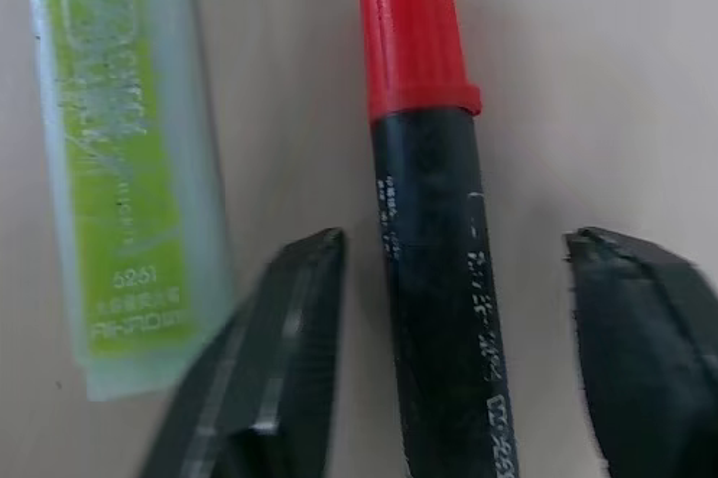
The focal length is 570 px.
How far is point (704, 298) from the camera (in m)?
0.069
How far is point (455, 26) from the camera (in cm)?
9.7
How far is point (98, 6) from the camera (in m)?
0.091
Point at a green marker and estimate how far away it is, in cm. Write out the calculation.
Location: (122, 136)
Endpoints: (46, 125), (210, 104)
Apparent span = √((210 − 46)² + (125 − 104)²) = 165 px
Actual span ≈ 2.6 cm
Distance from the camera = focal length × actual span ÷ apparent span = 570 × 2.6 ÷ 165 = 9.0 cm
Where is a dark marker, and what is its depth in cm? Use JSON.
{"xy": [431, 239], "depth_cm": 9.3}
